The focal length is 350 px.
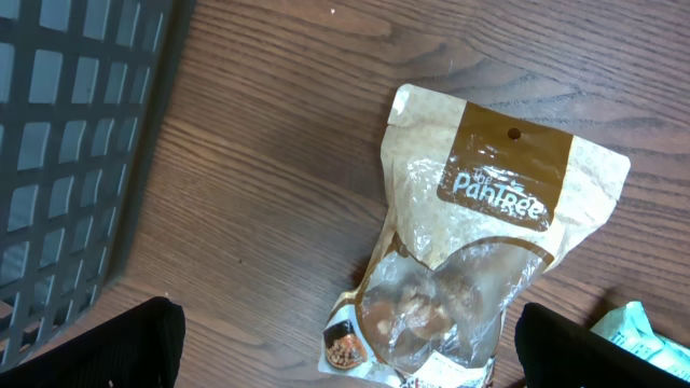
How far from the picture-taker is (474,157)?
0.702ft

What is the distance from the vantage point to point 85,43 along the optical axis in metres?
0.178

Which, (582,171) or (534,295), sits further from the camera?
(534,295)

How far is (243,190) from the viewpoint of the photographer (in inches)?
11.50

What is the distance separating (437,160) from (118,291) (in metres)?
0.328

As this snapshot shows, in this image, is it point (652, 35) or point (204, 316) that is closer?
point (652, 35)

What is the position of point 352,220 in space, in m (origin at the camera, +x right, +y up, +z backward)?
(0.004, -0.020, -0.279)

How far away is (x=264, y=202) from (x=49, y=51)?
0.539ft

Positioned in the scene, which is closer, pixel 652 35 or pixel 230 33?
pixel 652 35

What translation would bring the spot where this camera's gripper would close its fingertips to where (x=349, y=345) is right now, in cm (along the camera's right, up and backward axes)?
(0.3, -7.8, -16.5)

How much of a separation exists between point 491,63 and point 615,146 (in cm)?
10.0

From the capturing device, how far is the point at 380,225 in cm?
27.5

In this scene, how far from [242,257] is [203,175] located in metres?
0.078

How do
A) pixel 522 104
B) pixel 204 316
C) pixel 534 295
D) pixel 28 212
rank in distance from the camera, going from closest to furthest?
pixel 28 212, pixel 522 104, pixel 534 295, pixel 204 316

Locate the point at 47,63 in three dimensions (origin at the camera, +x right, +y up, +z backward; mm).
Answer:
(-140, 62, -162)

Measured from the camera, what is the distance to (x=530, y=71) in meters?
0.235

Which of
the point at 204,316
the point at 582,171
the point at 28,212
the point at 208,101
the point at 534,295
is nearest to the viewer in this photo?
the point at 28,212

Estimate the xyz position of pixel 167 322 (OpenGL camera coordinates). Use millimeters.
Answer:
(-48, -34, -94)

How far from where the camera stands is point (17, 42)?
14.5 centimetres

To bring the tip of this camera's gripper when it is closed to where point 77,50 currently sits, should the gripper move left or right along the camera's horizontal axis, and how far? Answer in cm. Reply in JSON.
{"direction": "left", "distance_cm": 13.5}

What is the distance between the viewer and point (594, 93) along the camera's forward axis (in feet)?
0.753

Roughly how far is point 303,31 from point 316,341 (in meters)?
0.254

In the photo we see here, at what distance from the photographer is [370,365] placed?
0.865 feet

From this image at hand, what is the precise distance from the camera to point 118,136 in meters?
0.234

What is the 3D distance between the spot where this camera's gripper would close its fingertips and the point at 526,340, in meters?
0.049

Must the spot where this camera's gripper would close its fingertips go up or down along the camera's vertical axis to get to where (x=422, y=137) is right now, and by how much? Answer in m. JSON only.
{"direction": "up", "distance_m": 0.070}

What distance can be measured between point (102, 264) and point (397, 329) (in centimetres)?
23.7
